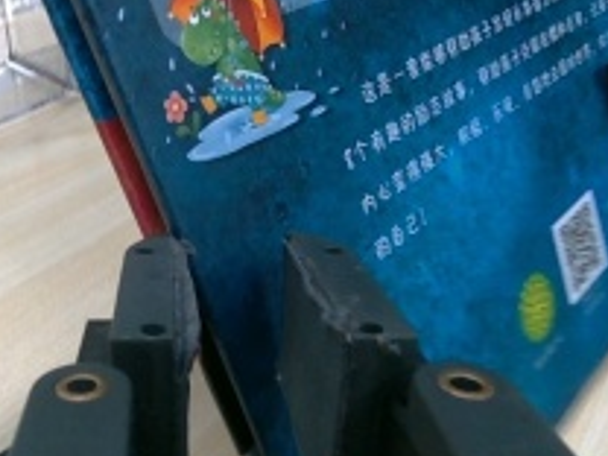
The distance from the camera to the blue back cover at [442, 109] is 6in.
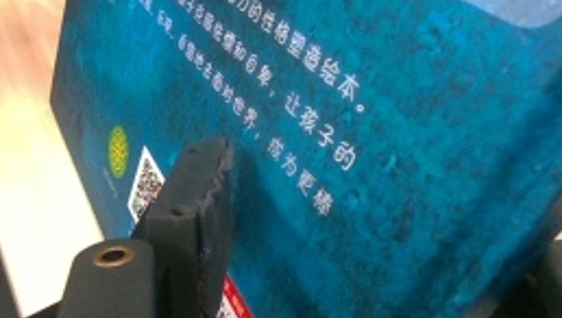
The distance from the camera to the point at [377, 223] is 3in.
